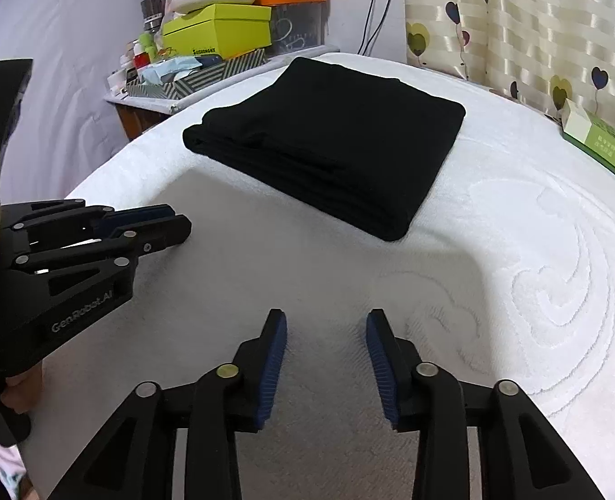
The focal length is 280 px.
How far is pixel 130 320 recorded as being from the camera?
5.30 inches

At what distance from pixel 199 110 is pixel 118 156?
12.2cm

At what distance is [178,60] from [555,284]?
635 mm

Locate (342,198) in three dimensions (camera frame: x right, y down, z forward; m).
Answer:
(0.020, -0.030, 0.160)

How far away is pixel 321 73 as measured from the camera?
0.26 m

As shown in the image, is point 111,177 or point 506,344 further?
point 111,177

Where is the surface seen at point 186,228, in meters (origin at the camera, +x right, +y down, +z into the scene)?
(-0.077, -0.014, 0.163)

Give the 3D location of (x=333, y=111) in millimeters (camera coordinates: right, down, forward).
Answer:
(20, -115, 210)

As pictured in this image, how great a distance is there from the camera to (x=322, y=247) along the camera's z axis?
15.6 centimetres

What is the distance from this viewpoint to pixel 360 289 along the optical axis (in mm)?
138

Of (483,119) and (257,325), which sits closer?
(257,325)

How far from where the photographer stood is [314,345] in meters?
0.12

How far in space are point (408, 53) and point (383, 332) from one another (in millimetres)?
579

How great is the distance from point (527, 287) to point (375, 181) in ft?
0.36

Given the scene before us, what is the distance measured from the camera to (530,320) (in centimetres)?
11.2

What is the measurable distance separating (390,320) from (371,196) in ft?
0.22

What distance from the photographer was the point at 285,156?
0.568ft

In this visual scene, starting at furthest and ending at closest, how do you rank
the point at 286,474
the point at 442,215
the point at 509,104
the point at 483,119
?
the point at 509,104 > the point at 483,119 > the point at 442,215 > the point at 286,474

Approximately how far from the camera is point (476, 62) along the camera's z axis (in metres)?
0.38

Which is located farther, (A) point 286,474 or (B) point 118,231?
(B) point 118,231

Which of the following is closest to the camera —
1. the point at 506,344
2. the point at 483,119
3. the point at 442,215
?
the point at 506,344

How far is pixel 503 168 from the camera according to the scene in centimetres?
19.4

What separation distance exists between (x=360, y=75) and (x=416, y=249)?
0.729ft
